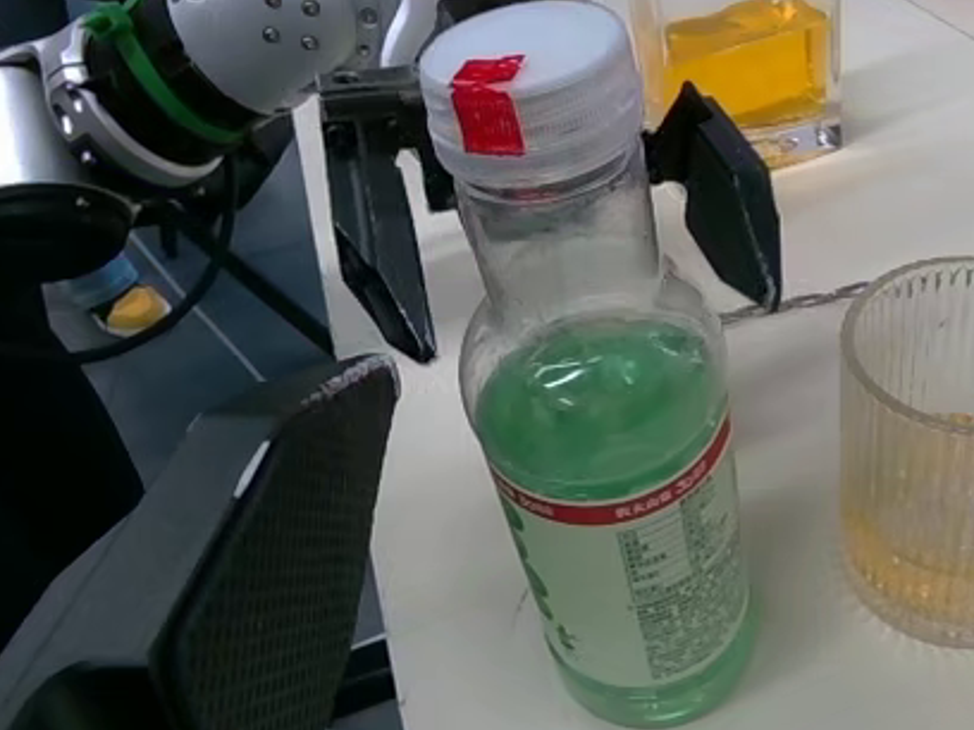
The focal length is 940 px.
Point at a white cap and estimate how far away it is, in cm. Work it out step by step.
Pixel: (533, 84)
Edges: (427, 123), (634, 65)
Apparent size = sqrt((634 - 427)**2 + (123 - 65)**2) = 215 px
Physical size ~ 3.7 cm
Depth = focal length * physical size / apparent size = 940 * 3.7 / 215 = 16.2 cm
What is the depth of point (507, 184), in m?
0.165
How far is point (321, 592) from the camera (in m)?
0.079
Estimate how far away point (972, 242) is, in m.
0.407
